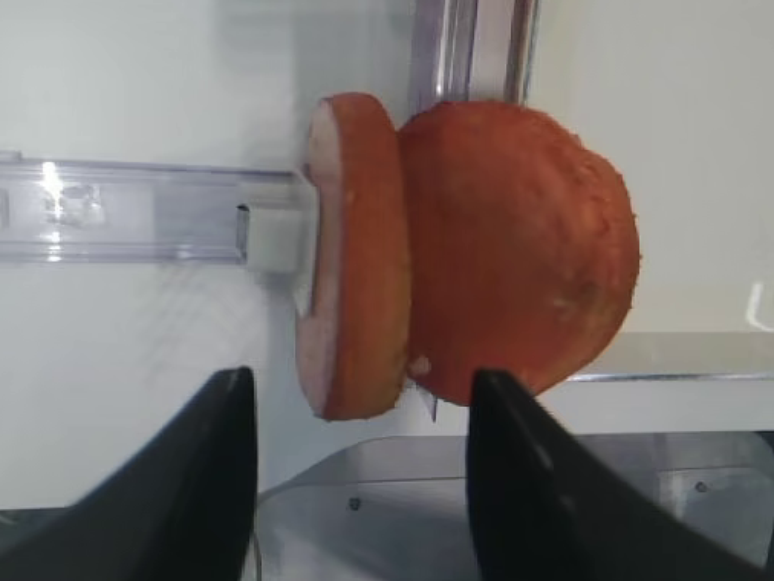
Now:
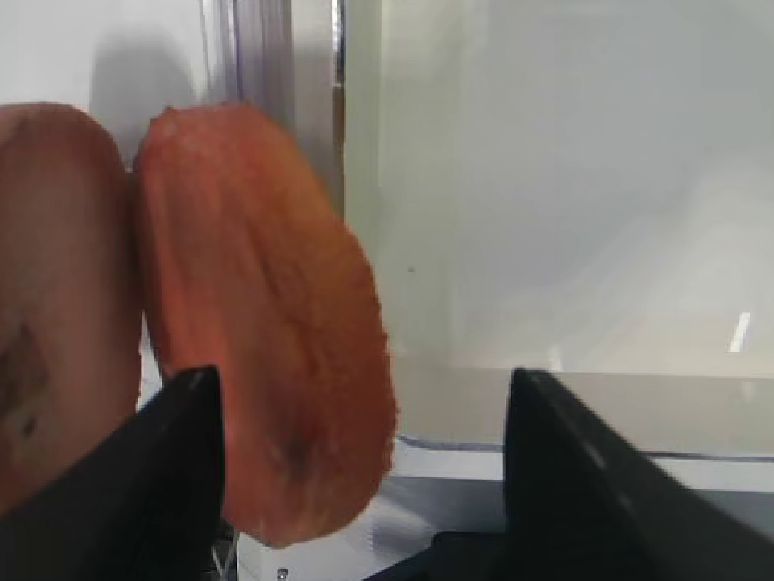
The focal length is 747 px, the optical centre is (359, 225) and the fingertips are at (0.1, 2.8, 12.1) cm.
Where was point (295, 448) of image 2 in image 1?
[588, 284]
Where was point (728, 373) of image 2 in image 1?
[745, 329]
